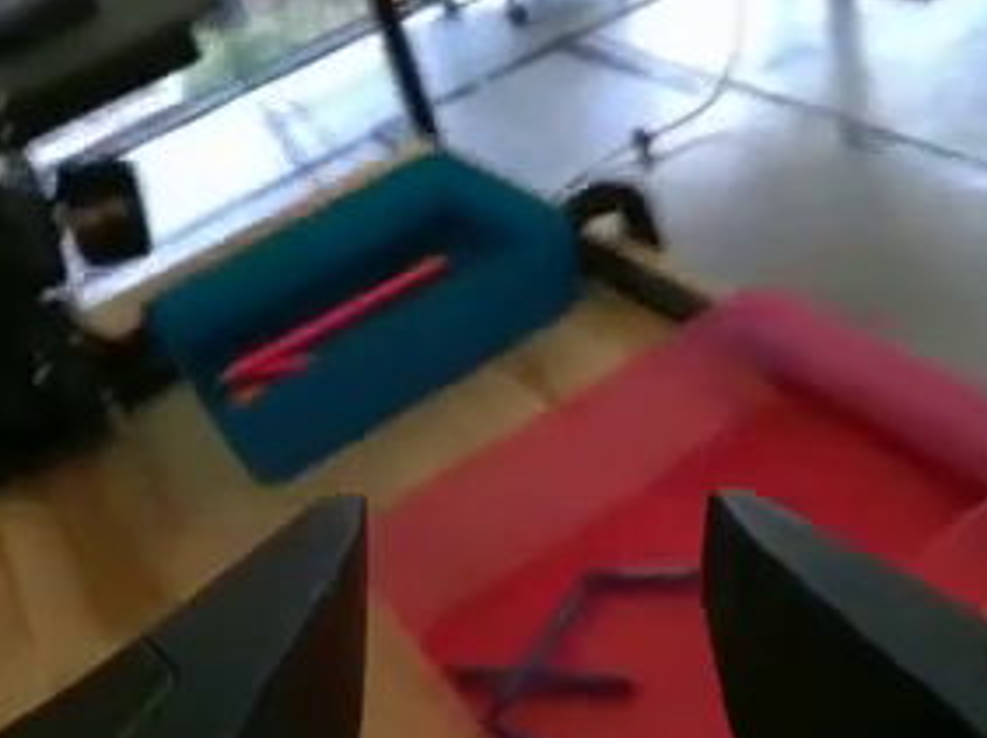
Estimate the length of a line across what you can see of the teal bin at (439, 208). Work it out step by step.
True span ≈ 26.7 cm
Opposite edges: (204, 398), (548, 204)
Span in the image = √((548 − 204)² + (398 − 204)²) = 395 px
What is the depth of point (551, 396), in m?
0.676
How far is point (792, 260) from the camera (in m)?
2.342
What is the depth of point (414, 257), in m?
0.865
